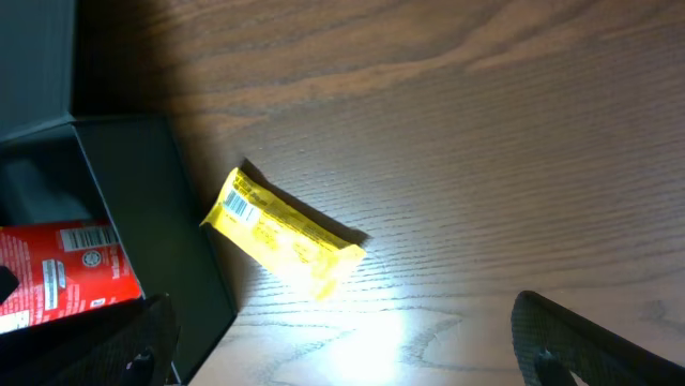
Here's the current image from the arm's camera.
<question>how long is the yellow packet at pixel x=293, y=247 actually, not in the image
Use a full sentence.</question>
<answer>The estimated length of the yellow packet at pixel x=293, y=247 is 11.4 cm.</answer>
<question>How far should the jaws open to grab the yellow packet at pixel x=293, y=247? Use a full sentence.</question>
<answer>The estimated width of the yellow packet at pixel x=293, y=247 is 5.1 cm.</answer>
